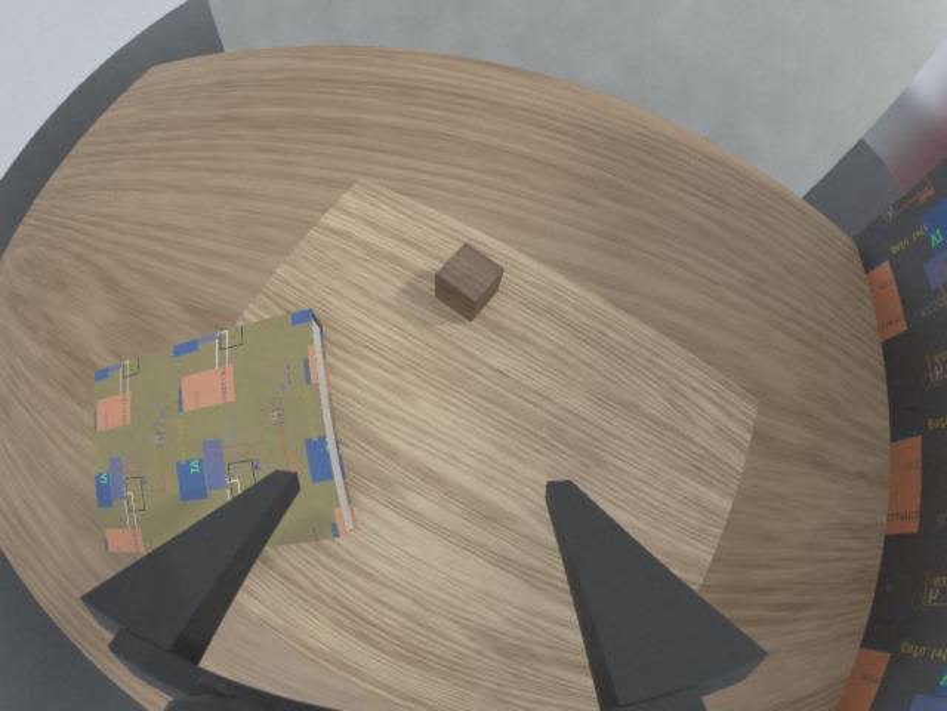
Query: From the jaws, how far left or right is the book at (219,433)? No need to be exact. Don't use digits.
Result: twelve centimetres left
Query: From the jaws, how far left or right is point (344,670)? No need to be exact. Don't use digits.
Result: six centimetres left
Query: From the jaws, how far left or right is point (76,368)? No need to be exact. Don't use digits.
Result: thirty-two centimetres left
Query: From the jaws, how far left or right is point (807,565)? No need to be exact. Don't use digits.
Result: thirty centimetres right
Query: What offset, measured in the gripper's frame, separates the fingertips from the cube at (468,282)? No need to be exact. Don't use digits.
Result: one centimetre right, then five centimetres up, then thirteen centimetres forward
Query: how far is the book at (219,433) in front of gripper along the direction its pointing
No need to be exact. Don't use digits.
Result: seven centimetres
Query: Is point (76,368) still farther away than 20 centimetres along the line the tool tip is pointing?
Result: no
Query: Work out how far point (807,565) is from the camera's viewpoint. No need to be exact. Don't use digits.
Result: nineteen centimetres
